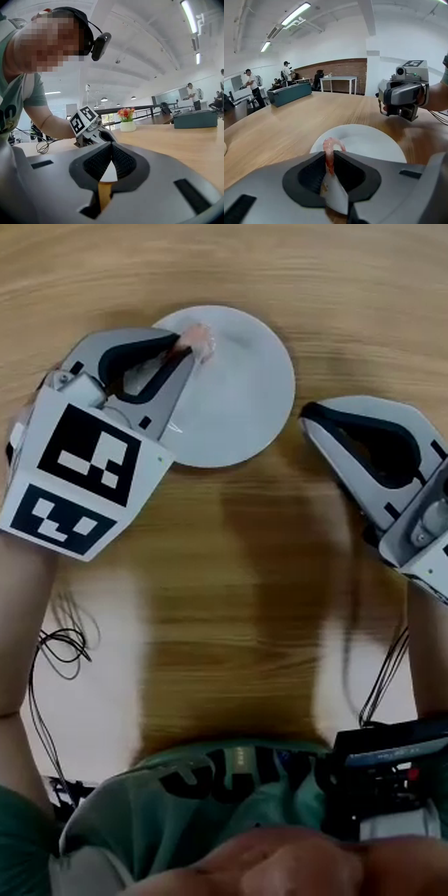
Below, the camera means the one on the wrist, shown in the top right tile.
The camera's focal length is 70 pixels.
(1) I'd like to know the distance between the white round plate near (367, 142) and the point at (363, 68). (Unit: centimetres)
Solution: 303 centimetres
(2) closer to camera: the white round plate near (367, 142) or the point at (299, 124)?
Solution: the white round plate near (367, 142)
(3) Could you work out the distance between the point at (269, 93) and the point at (319, 89), in centimetres?
Solution: 288 centimetres
(4) please estimate depth for the point at (269, 93)
(Unit: centimetres)
Solution: 30 centimetres
(5) Depth reading at the point at (311, 86), in centimetres?
Solution: 274 centimetres
